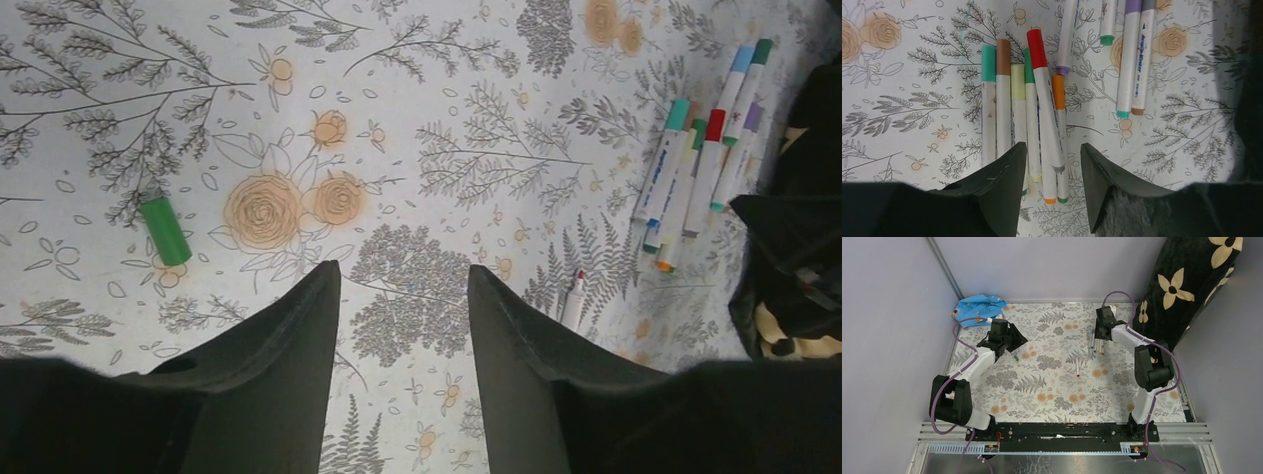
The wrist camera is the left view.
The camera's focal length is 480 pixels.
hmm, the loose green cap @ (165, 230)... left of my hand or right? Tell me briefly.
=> The loose green cap @ (165, 230) lies to the gripper's left.
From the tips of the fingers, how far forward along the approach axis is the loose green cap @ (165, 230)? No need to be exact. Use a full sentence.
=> For the fingertips to be even with the loose green cap @ (165, 230), the arm must advance 2 in.
